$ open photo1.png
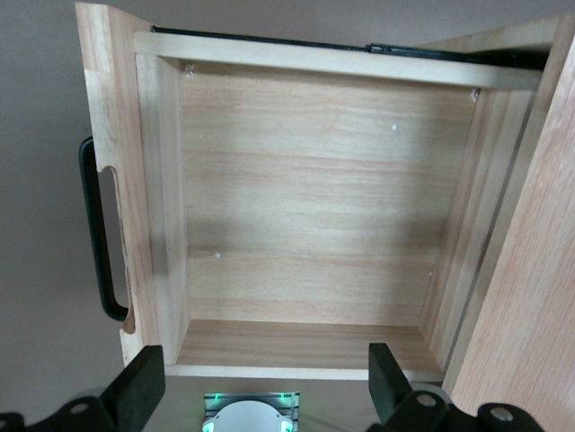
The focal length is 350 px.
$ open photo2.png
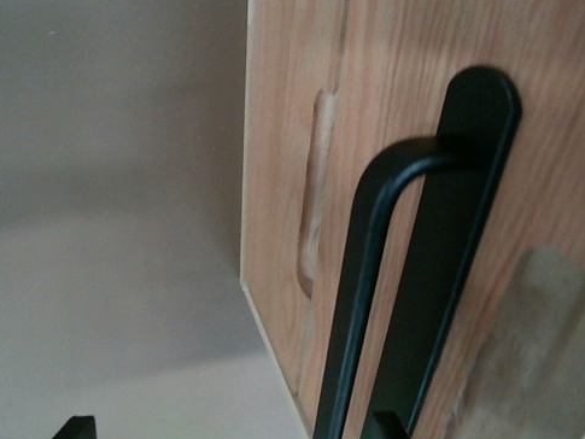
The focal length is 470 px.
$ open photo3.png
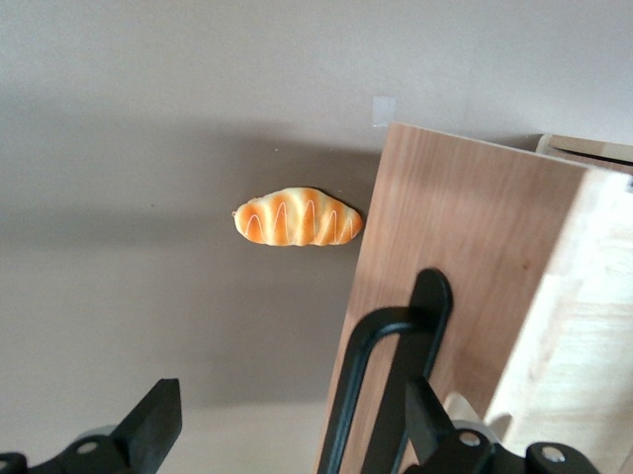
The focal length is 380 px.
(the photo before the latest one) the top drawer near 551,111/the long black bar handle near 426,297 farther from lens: the long black bar handle
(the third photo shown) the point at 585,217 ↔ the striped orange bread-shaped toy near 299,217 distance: 11.4 inches
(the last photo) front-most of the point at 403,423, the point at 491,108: the point at 403,423
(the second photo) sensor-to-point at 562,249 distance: 4.6 inches
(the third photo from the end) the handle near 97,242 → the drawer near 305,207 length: 7.2 inches
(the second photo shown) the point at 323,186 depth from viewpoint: 9.9 inches
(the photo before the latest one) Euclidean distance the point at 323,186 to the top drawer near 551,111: 5.5 inches
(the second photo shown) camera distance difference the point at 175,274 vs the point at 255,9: 3.8 inches
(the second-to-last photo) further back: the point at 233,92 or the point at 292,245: the point at 233,92
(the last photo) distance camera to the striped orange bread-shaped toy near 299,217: 15.1 inches
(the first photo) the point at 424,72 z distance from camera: 9.2 inches
